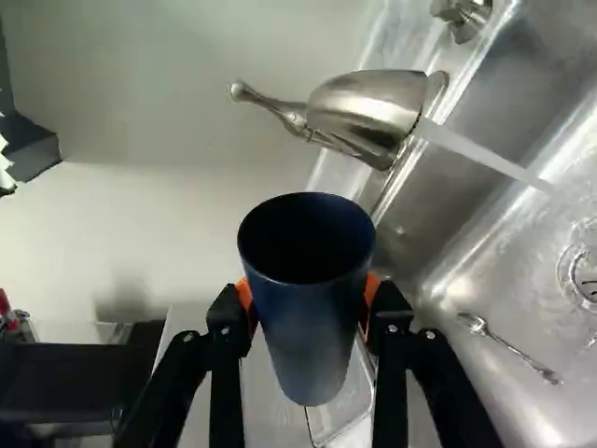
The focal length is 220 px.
So is the point at 127,149 further from the camera than 23 cm, would you say? Answer yes or no.
yes
I'd like to know which is nearer the camera: the point at 527,63 or the point at 57,167.
the point at 527,63
Which sits in front relative to the camera, the point at 163,388 or the point at 215,35?
the point at 163,388
I want to know how far the point at 90,133 is from the point at 450,77. No need to be exact.
56 cm
Straight-line distance, the point at 127,149 to the point at 163,388? No need to be exact.
44 cm
